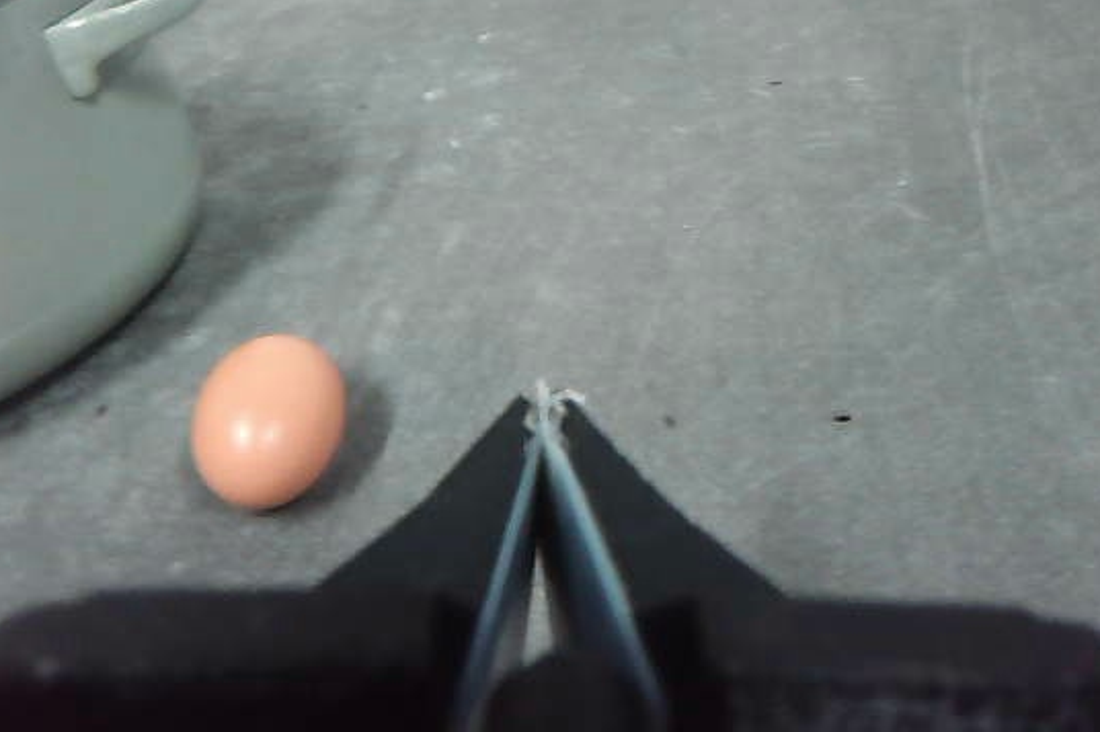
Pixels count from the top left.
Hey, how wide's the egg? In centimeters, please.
The breadth of the egg is about 4.3 centimeters.
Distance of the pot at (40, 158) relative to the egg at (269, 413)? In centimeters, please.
Going straight from the egg at (269, 413) to the pot at (40, 158) covers 11.6 centimeters.
